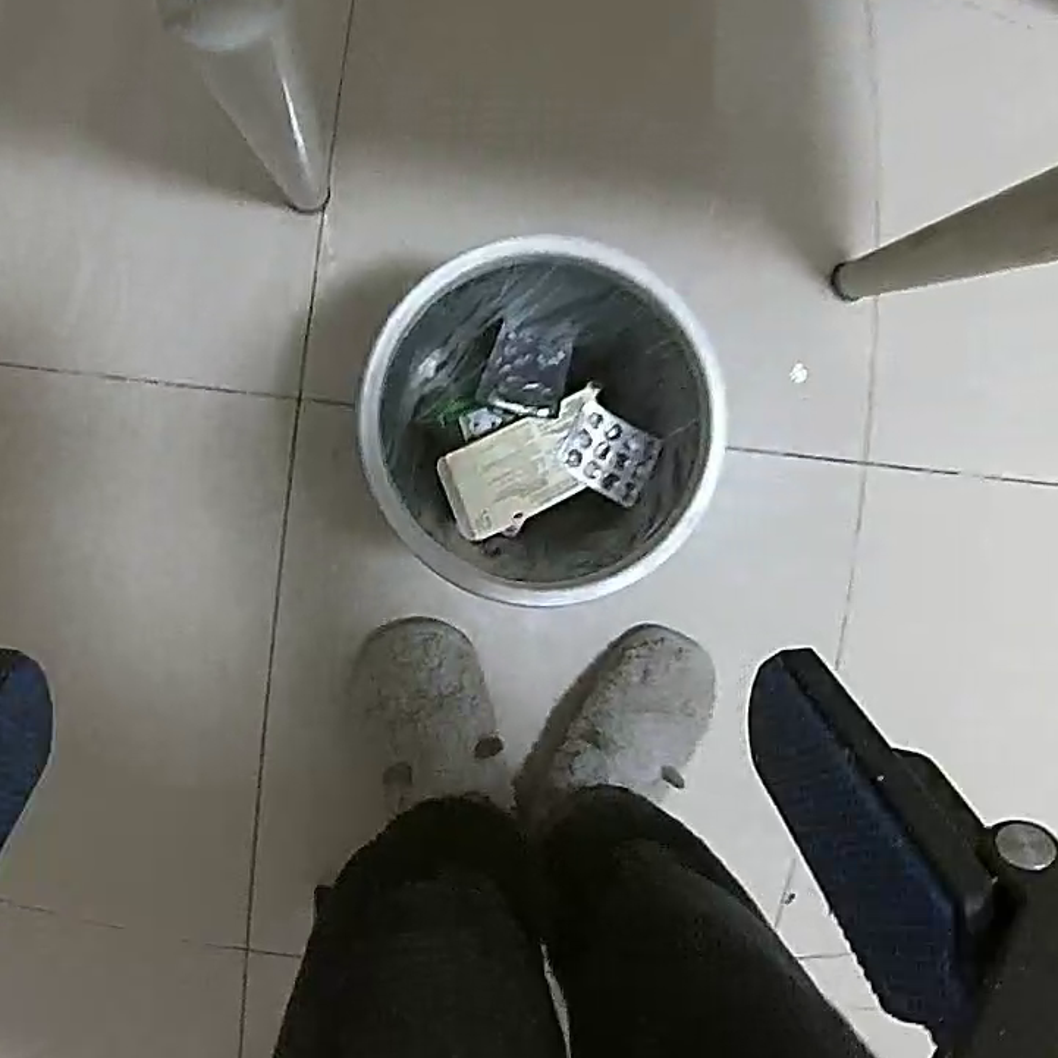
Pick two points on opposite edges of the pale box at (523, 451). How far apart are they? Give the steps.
True size ≈ 7.8 cm
Endpoints: (509, 422), (551, 506)
Size in pixels = √((551 − 509)² + (506 − 422)²) = 94 px
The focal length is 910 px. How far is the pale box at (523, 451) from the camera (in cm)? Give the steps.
Distance = focal length × true size / size in pixels = 910 × 7.8 / 94 = 75.5 cm
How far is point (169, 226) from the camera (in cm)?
94.2
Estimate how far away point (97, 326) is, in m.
0.934
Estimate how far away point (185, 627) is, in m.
0.919
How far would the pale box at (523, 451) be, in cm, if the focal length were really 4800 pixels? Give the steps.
Distance = focal length × true size / size in pixels = 4800 × 7.8 / 94 = 398.3 cm
